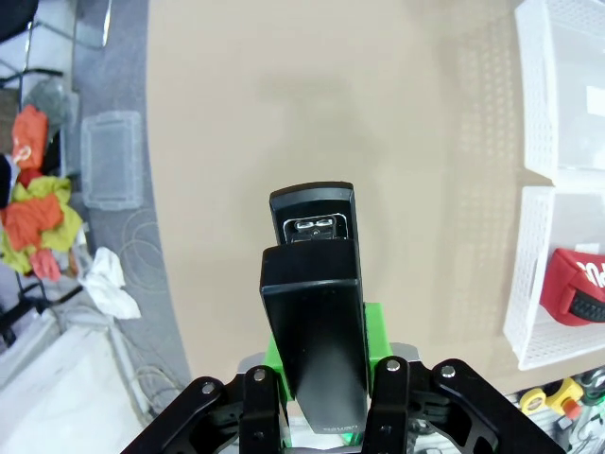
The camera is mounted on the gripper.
Q: Estimate how far from the lens the spot at pixel (x=130, y=229) is.
A: 137.6 centimeters.
Q: Which is the more faraway one, the spot at pixel (x=10, y=148) or the spot at pixel (x=468, y=172)?
A: The spot at pixel (x=10, y=148).
Q: depth from camera for the spot at pixel (x=198, y=230)
A: 37.5 centimeters.
Q: Estimate, in the real 3D scene, the distance from the spot at pixel (x=71, y=127) to the spot at pixel (x=10, y=148).
A: 31.6 centimeters.
Q: please estimate depth for the spot at pixel (x=434, y=313)
A: 38.7 centimeters.
Q: Report the point-to-point distance between the spot at pixel (x=468, y=172) and the spot at pixel (x=434, y=313).
A: 17.0 centimeters.
Q: Which has the larger distance to the camera, the spot at pixel (x=71, y=127) or the spot at pixel (x=461, y=393)?
A: The spot at pixel (x=71, y=127).
